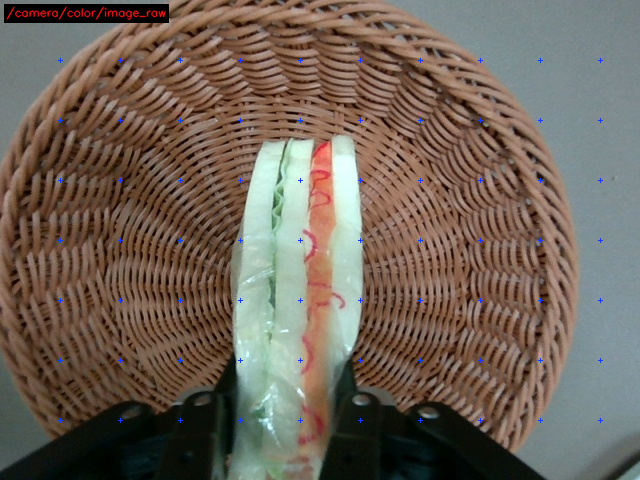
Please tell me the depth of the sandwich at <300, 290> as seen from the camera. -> 146 mm
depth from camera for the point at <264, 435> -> 132 mm
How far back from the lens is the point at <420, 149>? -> 218 mm
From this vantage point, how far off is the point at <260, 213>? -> 157 mm
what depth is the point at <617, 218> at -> 237 mm
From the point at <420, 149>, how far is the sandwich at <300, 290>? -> 119 mm
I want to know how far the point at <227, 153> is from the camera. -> 224 mm
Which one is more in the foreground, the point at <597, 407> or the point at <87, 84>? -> the point at <87, 84>
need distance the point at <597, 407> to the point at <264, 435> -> 249 mm
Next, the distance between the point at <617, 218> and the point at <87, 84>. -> 300 mm
